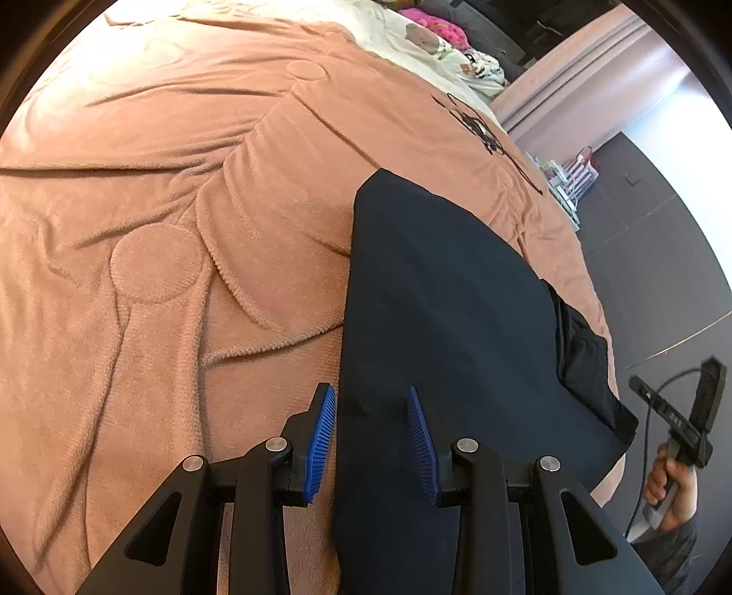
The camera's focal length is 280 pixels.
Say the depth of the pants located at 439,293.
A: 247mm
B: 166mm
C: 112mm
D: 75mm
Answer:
B
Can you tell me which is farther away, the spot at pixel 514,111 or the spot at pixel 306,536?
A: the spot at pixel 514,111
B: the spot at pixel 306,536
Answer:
A
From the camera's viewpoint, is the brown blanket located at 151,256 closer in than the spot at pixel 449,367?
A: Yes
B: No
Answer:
A
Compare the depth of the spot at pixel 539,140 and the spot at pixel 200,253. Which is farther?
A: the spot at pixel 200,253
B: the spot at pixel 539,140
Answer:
B
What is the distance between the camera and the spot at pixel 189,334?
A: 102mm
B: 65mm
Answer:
A
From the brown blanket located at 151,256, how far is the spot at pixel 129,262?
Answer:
13mm
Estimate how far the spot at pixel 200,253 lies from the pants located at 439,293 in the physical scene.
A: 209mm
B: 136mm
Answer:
B
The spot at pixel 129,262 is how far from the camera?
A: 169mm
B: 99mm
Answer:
B
